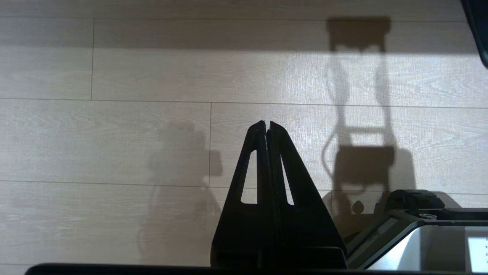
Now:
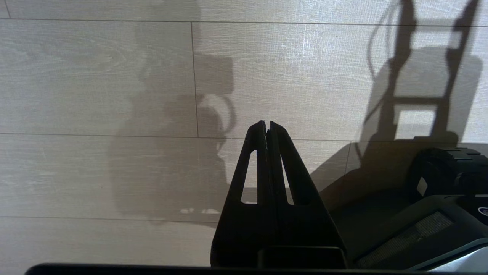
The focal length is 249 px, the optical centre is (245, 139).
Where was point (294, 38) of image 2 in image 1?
[281, 113]
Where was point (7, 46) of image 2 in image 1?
[82, 118]
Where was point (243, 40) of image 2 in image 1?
[245, 114]
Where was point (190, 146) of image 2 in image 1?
[202, 193]
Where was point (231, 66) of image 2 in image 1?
[236, 132]
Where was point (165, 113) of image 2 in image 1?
[185, 166]
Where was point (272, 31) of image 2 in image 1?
[265, 108]
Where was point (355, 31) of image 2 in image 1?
[322, 109]
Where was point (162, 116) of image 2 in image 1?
[182, 168]
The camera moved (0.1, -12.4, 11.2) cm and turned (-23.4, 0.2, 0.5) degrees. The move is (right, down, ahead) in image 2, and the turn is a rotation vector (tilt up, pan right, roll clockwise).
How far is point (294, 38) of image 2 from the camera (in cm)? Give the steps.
Same point in image 1: (281, 113)
Lens distortion: small
Without the rotation = (281, 113) rotated by (23.4, -0.2, -0.5) degrees = (284, -1)
Disparity in y = -1 − 38 = -39 px
Pixels from centre = -1 − 139 = -140 px
Depth = (focal length × move down − pixels from centre × move ahead) / disparity = (249 × (-12.4) − (-140) × 11.2) / (-39) = (-3087.6 − (-1568)) / (-39) = -1519.6 / (-39) = 39.0 cm
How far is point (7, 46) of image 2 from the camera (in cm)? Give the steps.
Same point in image 1: (82, 118)
Lens distortion: small
Without the rotation = (82, 118) rotated by (23.4, -0.2, -0.5) degrees = (59, 7)
Disparity in x = 59 − 7 = 52 px
Pixels from centre = 59 − 245 = -186 px
Depth = (focal length × move right − pixels from centre × move ahead) / disparity = (249 × 0.1 − (-186) × 11.2) / 52 = (24.9 − (-2083.2)) / 52 = 2108.1 / 52 = 40.5 cm
